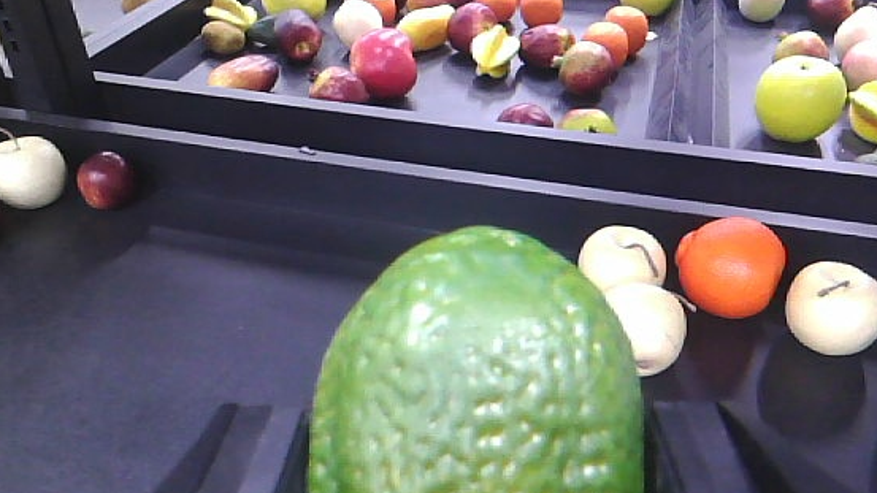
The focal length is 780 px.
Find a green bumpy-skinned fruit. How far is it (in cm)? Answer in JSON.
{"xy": [474, 443], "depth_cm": 10.2}
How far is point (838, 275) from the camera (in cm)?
70.3
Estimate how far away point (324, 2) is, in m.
1.346
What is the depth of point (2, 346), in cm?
73.2
